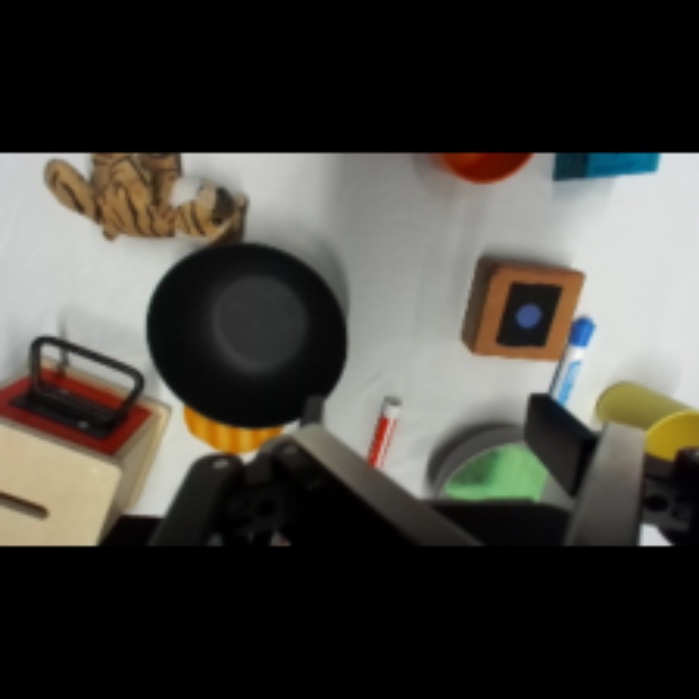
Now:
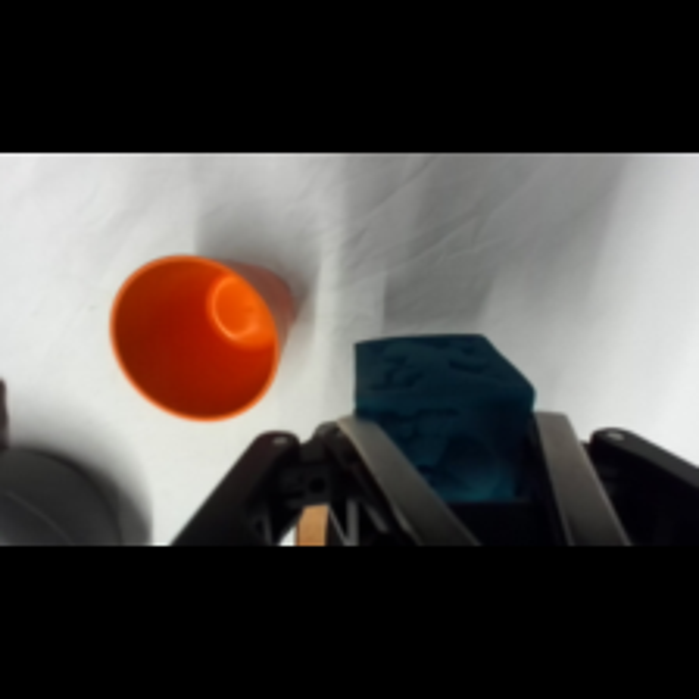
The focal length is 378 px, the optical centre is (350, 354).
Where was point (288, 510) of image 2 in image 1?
on the gripper
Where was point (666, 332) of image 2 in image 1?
out of view
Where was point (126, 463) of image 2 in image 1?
[335, 271]
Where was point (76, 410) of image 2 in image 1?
[303, 225]
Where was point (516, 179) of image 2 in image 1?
out of view
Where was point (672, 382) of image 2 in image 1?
out of view
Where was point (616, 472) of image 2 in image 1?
on the gripper
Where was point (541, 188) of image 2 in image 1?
out of view
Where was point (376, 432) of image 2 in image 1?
on the gripper
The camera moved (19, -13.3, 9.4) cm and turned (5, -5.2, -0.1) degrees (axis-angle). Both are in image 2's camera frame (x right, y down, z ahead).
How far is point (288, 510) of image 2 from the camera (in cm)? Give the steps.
In image 1: it moves with the camera, so can't triangulate
Depth by eye ≈ 11.0 cm
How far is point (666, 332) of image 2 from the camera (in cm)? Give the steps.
In image 1: out of view, so can't triangulate
Depth by eye ≈ 23.3 cm
